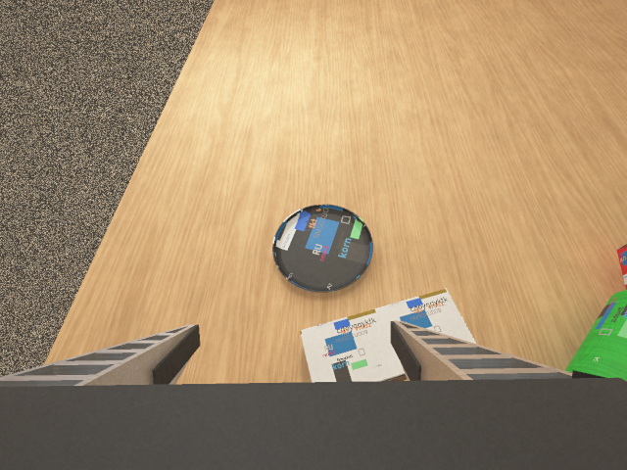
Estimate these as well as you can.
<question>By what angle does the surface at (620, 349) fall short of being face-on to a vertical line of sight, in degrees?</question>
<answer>40</answer>
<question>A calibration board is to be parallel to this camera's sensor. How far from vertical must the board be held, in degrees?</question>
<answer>58</answer>
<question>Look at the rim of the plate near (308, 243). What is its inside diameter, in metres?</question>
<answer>0.13</answer>
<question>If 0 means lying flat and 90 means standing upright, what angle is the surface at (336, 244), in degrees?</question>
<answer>0</answer>
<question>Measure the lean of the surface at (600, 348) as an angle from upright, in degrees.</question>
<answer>28</answer>
